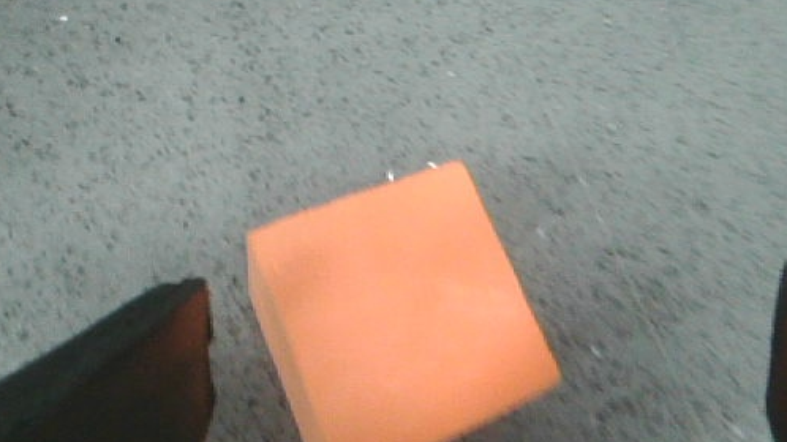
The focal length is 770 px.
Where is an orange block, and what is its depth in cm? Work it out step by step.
Pixel: (405, 341)
Opposite edges: (336, 201), (445, 441)
Apparent span = √((445 - 336)² + (441 - 201)²) = 264 px
Actual span ≈ 6.3 cm
Distance from the camera = focal length · actual span / apparent span = 770 · 6.3 / 264 = 18.4 cm
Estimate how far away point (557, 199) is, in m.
0.281
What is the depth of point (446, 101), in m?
0.288
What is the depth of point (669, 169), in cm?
29.9
